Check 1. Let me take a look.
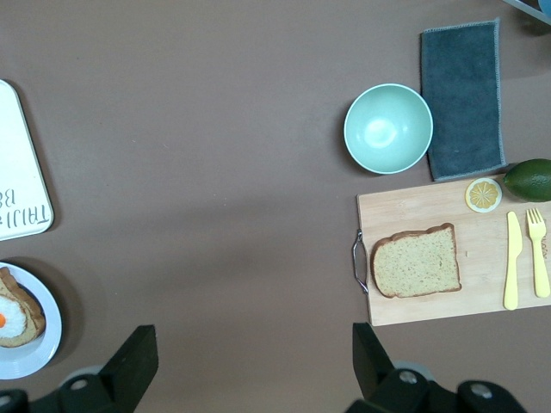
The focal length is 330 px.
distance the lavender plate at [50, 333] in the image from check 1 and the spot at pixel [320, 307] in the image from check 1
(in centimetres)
About 48.6 cm, straight-line.
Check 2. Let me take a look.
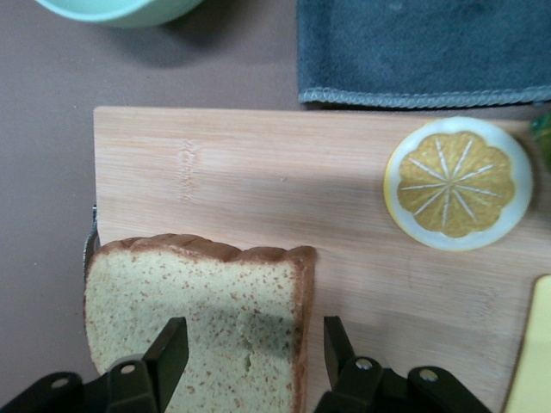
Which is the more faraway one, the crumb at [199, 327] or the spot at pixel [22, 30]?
The spot at pixel [22, 30] is more distant.
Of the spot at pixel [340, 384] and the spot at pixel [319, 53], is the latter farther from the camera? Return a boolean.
True
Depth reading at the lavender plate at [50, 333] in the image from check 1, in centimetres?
59.0 cm.
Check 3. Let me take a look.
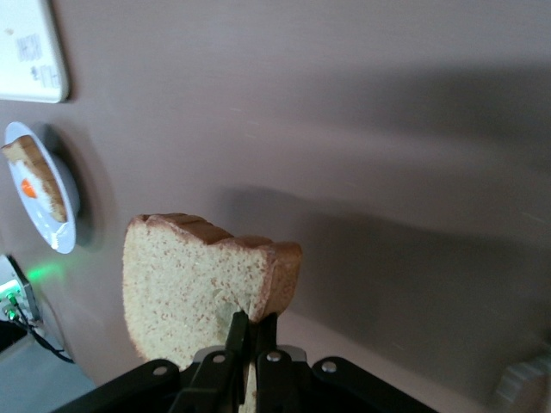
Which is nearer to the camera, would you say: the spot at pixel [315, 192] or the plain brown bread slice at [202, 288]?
It's the plain brown bread slice at [202, 288].
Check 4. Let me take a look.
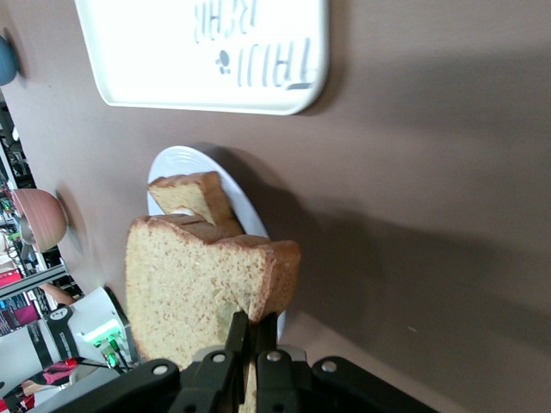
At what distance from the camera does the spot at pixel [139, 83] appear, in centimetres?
About 38.7 cm from the camera.
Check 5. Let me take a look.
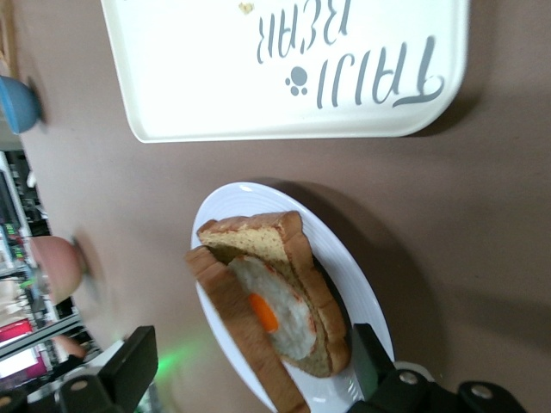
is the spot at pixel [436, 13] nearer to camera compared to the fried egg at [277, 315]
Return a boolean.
True
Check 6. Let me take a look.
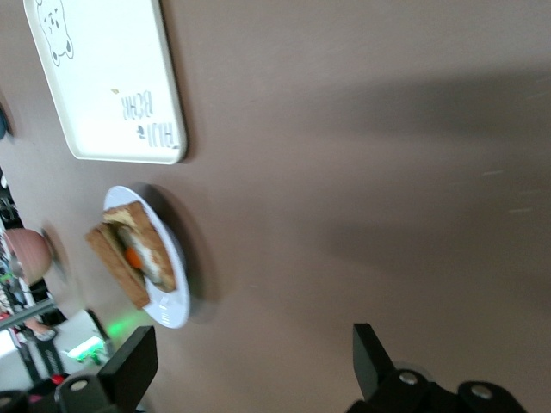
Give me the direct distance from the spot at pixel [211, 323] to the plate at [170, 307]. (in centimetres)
It's about 6.5 cm.
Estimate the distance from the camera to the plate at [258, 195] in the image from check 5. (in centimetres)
The camera is 24.0 cm from the plate at [258, 195] in the image from check 5.
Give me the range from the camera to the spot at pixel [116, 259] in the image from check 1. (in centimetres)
I'd estimate 59.5 cm.
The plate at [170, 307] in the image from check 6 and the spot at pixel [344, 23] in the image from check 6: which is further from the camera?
The plate at [170, 307] in the image from check 6 is the more distant one.
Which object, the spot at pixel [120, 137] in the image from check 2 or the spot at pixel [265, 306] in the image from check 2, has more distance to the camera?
The spot at pixel [120, 137] in the image from check 2 is more distant.
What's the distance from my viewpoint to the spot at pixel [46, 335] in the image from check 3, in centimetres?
I'd say 109.5 cm.
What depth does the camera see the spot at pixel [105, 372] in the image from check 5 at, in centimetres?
About 11.4 cm.
